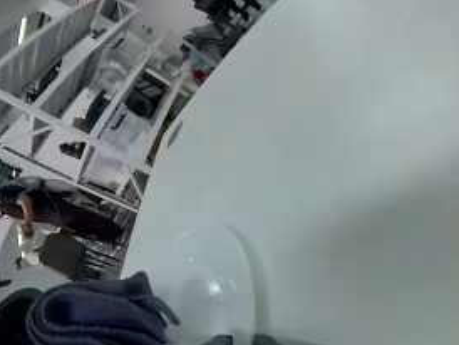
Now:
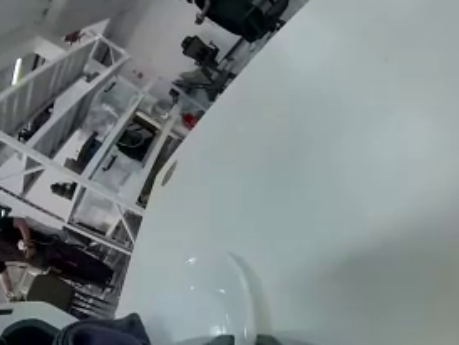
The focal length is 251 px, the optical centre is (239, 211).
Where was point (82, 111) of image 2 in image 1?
[90, 69]
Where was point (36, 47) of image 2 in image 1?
[41, 5]
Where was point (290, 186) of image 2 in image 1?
[295, 156]
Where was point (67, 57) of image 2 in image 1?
[73, 14]
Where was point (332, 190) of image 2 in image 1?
[338, 164]
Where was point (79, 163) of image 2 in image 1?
[87, 122]
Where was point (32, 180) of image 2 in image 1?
[41, 140]
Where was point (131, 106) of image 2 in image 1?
[140, 63]
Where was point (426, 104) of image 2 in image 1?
[449, 77]
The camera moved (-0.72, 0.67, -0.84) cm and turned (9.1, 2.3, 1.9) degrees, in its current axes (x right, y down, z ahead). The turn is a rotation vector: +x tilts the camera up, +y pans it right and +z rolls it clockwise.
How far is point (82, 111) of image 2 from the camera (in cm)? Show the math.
Same point in image 1: (90, 69)
Lens distortion: too large to triangulate
Depth by eye ≈ 225.9 cm
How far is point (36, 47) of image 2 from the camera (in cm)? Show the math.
Same point in image 1: (41, 5)
Lens distortion: too large to triangulate
Depth by eye ≈ 251.5 cm
